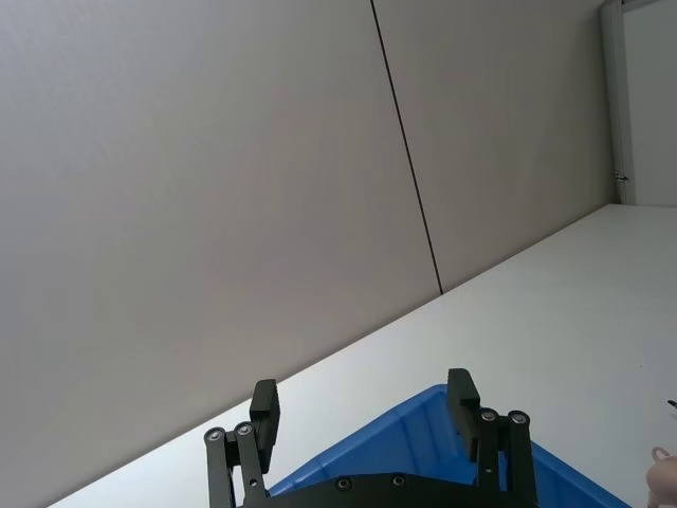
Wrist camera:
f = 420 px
the point at (235, 364) z-depth (centimeters): 52.2
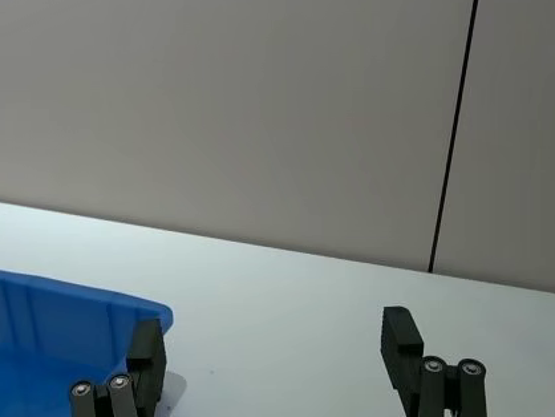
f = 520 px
the point at (167, 126) z-depth (centimeters): 59.6
